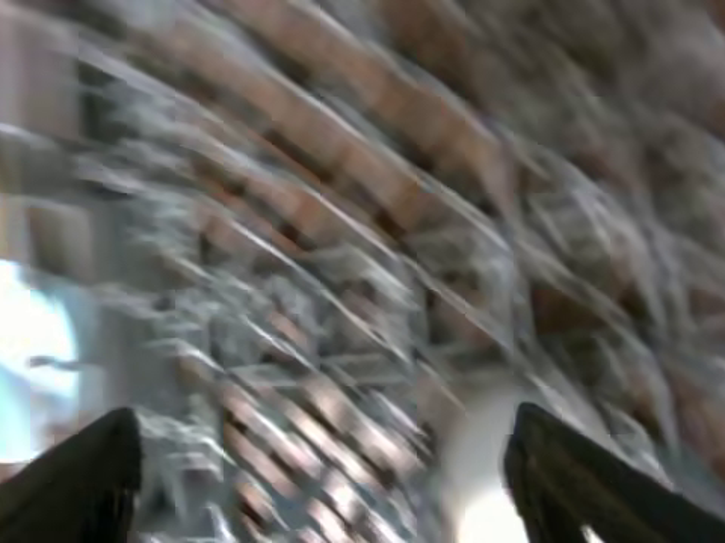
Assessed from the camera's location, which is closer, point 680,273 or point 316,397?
point 680,273

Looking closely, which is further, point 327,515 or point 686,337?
point 327,515

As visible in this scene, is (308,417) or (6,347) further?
(6,347)

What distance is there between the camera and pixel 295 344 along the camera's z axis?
27.4 cm

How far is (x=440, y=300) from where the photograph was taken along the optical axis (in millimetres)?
253

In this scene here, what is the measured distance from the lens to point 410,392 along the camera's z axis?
26.5 cm

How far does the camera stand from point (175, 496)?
29.0 cm

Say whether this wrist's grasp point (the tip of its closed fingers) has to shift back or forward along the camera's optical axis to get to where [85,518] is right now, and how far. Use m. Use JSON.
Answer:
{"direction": "back", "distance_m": 0.022}

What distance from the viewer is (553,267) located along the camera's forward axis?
0.797ft

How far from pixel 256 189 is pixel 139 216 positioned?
74mm

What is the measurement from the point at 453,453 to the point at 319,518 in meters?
0.090

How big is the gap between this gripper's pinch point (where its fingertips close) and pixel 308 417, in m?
0.194

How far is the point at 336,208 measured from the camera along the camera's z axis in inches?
10.34

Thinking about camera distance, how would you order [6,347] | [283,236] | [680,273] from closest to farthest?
[680,273] → [283,236] → [6,347]

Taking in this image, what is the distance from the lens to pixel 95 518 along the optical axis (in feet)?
0.250

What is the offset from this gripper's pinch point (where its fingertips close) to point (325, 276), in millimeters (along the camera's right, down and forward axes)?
(-11, -32, 171)

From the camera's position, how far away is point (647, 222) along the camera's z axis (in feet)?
0.765

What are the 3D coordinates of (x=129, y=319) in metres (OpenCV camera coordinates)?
(-0.131, 0.027, 0.263)

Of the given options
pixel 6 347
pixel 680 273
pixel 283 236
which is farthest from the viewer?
pixel 6 347

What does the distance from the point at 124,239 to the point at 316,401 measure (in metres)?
0.144

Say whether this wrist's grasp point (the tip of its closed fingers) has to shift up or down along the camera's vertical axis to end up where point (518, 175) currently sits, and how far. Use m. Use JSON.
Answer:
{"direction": "up", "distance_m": 0.080}

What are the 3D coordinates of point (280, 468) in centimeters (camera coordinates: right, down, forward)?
(-4.9, 11.7, 28.7)

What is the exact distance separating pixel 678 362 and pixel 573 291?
55 mm

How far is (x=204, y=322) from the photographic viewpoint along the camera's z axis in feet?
0.924

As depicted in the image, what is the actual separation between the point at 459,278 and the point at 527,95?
0.092 meters

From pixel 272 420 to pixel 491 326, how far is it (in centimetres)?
13.6

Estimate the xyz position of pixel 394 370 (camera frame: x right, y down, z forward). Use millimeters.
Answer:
(17, 53, 265)
